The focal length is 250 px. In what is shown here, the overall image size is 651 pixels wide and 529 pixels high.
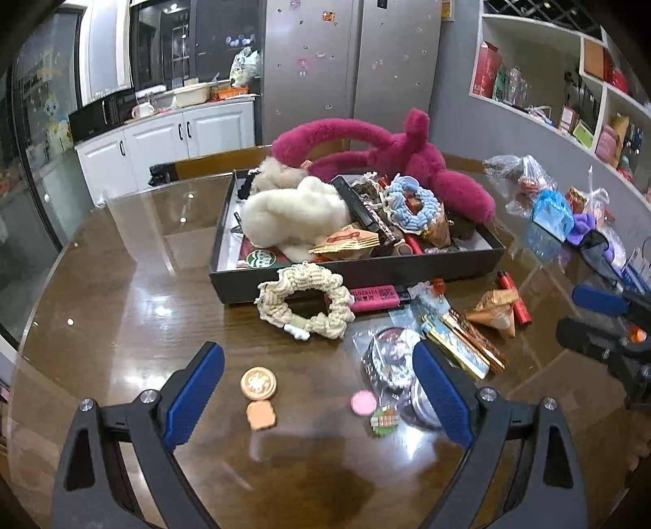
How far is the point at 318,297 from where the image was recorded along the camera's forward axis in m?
0.226

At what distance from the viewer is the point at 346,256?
20.4 centimetres

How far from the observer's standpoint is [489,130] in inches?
32.51

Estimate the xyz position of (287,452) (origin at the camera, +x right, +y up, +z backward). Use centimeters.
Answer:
(-2.1, -11.9, -13.3)

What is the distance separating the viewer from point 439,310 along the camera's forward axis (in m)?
0.225

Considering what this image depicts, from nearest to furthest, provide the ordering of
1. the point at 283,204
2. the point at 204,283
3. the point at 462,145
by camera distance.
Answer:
the point at 283,204 < the point at 204,283 < the point at 462,145

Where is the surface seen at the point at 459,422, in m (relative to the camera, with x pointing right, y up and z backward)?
(0.046, -0.050, -0.062)

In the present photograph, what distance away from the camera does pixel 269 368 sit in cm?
17.7

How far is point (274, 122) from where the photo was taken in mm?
1024

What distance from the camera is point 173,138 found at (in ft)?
4.001

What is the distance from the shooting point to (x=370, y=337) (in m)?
0.201

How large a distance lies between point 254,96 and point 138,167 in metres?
0.901

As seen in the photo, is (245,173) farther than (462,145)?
No

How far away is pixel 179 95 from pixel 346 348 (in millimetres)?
1733

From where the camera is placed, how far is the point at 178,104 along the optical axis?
44.85 inches

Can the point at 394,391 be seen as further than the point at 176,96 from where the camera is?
No

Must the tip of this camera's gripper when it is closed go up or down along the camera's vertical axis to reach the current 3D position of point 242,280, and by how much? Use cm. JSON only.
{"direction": "up", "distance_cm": 2.8}

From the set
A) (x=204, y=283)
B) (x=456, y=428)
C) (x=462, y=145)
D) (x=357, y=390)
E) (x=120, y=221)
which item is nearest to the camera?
(x=456, y=428)

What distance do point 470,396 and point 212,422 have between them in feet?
0.528

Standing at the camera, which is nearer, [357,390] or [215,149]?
[357,390]

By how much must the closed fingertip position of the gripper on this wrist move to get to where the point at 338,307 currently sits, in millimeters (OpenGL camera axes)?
(15, 9, -55)

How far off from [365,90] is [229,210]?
1128 mm

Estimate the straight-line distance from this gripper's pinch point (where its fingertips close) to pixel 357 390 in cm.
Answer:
7.1

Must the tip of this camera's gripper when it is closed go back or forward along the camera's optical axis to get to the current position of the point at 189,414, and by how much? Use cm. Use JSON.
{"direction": "back", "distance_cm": 6.0}

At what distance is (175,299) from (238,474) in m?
0.169

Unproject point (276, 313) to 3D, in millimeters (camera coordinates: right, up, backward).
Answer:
(-32, -31, -183)

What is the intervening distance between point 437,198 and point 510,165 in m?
0.671
